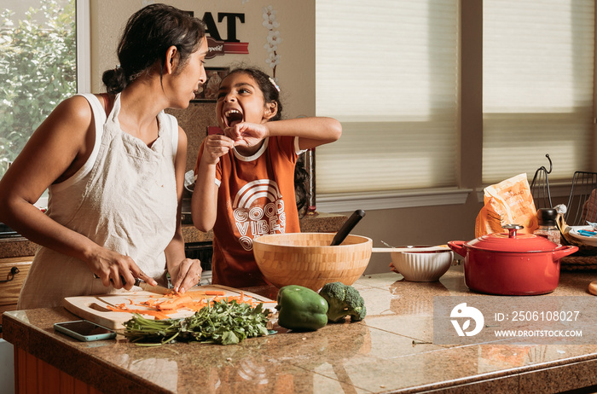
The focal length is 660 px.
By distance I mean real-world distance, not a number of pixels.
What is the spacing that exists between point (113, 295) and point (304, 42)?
272 cm

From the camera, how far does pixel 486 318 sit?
1306 mm

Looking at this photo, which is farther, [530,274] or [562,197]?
[562,197]

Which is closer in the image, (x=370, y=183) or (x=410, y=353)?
(x=410, y=353)

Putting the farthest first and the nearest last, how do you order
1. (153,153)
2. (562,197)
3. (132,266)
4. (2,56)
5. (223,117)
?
(562,197), (2,56), (223,117), (153,153), (132,266)

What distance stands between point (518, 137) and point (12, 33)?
3.62 m

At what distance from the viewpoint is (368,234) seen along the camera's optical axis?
436 cm

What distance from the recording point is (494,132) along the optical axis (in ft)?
16.2

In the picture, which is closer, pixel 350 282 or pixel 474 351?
pixel 474 351

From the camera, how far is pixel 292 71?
3848 mm

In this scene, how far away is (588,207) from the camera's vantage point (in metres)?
3.72

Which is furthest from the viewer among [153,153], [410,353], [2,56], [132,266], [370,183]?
[370,183]

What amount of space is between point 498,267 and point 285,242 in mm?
510

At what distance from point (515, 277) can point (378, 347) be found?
0.51m

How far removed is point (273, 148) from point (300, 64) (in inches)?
78.2

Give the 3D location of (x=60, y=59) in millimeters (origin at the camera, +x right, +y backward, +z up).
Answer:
(-1189, -3314, 690)

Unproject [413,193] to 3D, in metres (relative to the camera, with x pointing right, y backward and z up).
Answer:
(0.78, -4.52, 0.03)

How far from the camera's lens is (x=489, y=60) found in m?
4.85

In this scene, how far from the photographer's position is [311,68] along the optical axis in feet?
12.9

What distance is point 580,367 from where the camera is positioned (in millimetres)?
1089

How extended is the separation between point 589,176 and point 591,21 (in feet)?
4.17

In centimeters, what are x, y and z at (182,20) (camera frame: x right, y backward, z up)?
(-28, -158, 42)

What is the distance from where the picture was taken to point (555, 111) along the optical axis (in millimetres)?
5297
